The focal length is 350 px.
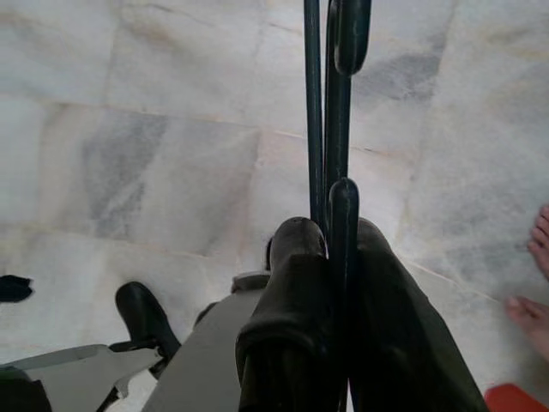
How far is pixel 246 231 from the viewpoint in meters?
0.638

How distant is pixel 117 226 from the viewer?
0.668 metres

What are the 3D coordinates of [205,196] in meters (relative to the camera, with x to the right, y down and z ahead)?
(-0.130, -0.009, 0.648)

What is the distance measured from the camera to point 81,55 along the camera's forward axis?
0.684 meters

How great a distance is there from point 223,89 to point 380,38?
30.0 centimetres

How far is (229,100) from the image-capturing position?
2.114 ft

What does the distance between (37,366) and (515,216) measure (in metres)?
0.733

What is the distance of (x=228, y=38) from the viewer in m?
0.644

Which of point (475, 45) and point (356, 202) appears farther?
point (475, 45)

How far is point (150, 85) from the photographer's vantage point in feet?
2.180

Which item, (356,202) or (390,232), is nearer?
(356,202)

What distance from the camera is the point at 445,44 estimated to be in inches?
24.29

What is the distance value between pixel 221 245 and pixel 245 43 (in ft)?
1.231

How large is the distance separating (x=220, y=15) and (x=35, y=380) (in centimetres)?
62.5

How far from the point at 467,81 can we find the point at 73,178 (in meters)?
0.762

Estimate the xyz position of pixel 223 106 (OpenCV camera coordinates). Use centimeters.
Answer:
(-9.7, -17.8, 64.6)

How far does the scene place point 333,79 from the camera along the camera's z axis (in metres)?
0.070

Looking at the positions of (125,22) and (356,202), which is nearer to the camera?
(356,202)

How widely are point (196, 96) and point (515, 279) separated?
2.177 feet

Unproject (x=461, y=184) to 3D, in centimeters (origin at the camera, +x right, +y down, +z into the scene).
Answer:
(33.0, -3.2, 61.6)

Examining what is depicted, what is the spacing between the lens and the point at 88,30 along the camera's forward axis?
682mm
